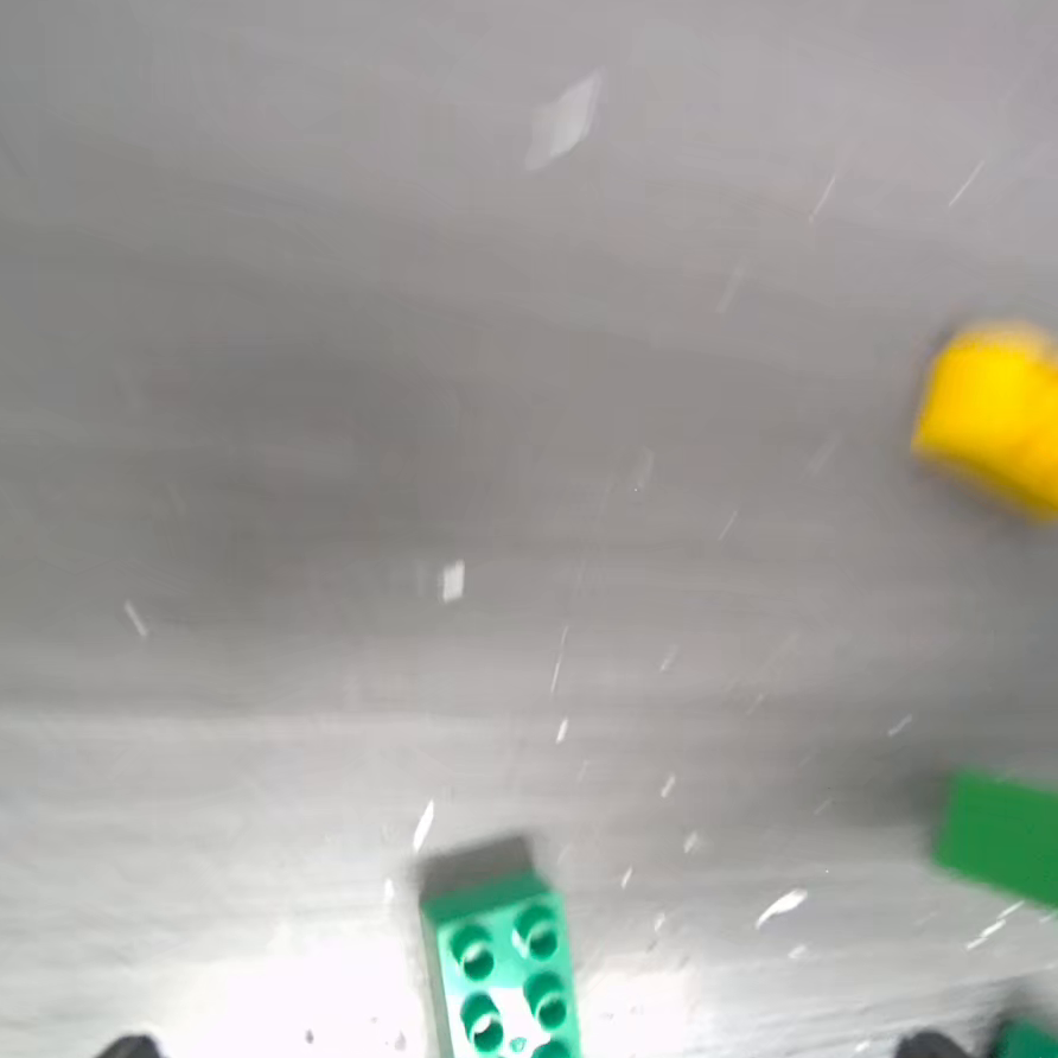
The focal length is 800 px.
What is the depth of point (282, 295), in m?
0.182
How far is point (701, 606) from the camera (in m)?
0.221
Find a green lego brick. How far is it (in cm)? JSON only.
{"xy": [497, 947], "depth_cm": 18.4}
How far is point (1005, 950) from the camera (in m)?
0.262
